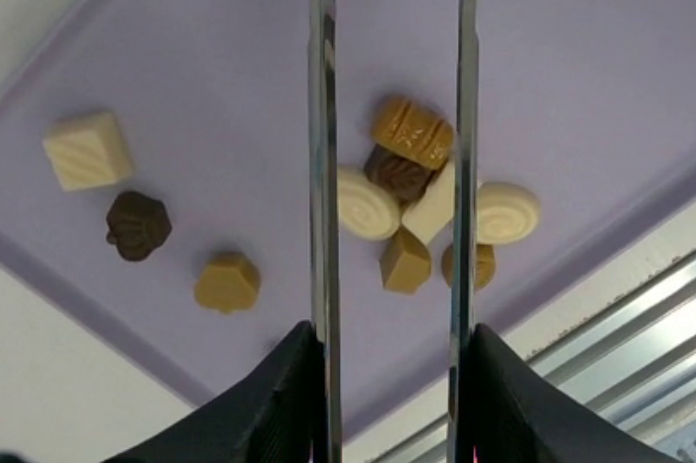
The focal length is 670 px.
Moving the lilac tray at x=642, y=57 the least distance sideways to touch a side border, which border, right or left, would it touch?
right
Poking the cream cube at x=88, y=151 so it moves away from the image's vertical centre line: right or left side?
right
